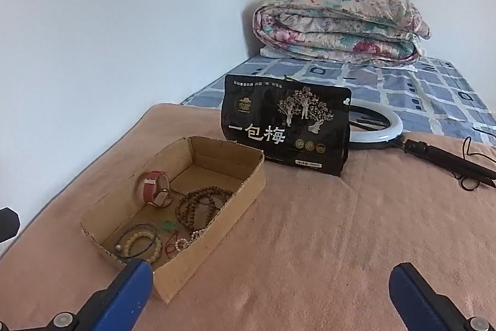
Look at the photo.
Which is more close to camera, the black snack bag or the open cardboard box?
The open cardboard box, I think.
will need to grip the black snack bag, how wide is it
Close to 15.0 cm.
How far is the red watch from me, looking through this camera?
It's 40.3 cm away.
